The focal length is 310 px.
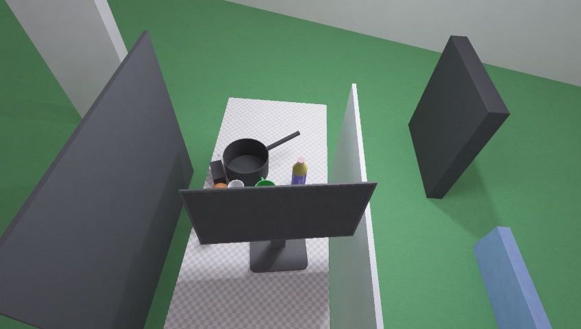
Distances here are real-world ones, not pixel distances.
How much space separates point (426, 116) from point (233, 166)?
65.74 inches

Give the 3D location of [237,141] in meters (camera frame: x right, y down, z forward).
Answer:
(-0.241, -0.104, 1.406)

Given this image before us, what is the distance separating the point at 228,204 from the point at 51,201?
22.02 inches

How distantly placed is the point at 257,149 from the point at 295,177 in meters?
0.25

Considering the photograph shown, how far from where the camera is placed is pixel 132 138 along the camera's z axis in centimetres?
141.4

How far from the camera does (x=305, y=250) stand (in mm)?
1202

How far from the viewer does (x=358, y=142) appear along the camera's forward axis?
4.523 feet

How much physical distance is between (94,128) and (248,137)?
664 mm

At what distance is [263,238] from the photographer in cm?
110.4

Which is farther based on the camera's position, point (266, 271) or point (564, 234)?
point (564, 234)

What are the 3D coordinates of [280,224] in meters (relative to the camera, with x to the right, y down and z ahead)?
(-0.033, 0.200, 1.033)

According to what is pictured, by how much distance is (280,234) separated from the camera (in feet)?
3.59

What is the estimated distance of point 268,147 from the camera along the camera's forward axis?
4.536 ft

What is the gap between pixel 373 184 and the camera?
2.918 feet

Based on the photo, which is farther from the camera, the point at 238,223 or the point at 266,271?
the point at 266,271

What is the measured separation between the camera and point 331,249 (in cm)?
190.2
